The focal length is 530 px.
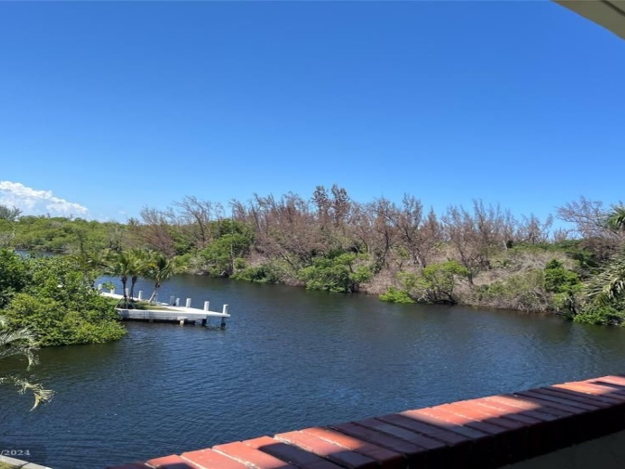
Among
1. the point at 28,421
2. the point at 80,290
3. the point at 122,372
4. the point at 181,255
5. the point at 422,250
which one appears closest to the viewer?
the point at 28,421

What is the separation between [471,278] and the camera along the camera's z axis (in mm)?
34306

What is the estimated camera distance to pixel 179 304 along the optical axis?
1123 inches

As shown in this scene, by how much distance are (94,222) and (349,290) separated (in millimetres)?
36893

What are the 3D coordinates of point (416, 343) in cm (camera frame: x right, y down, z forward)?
(400, 421, 2093)

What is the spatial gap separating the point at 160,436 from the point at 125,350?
24.2 feet

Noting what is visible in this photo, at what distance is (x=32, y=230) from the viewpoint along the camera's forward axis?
2095 inches

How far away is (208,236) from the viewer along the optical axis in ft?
170

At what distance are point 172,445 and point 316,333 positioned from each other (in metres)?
11.9

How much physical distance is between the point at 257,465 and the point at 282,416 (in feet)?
37.4

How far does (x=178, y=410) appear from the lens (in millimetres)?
11931

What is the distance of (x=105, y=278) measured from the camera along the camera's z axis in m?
37.2

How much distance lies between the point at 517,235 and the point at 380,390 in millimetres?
30039

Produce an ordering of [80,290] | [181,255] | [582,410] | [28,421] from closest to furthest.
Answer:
[582,410] → [28,421] → [80,290] → [181,255]

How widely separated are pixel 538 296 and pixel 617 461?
101ft

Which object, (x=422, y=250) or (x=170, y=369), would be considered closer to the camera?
(x=170, y=369)

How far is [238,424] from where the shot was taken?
1134cm

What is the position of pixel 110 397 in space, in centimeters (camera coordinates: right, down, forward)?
(-487, 391, 1252)

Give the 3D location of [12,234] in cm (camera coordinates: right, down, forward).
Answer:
(-1342, 0, 2303)

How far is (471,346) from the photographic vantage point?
20727 millimetres

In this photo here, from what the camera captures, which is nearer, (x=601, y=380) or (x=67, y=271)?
(x=601, y=380)

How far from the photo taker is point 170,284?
37209 mm
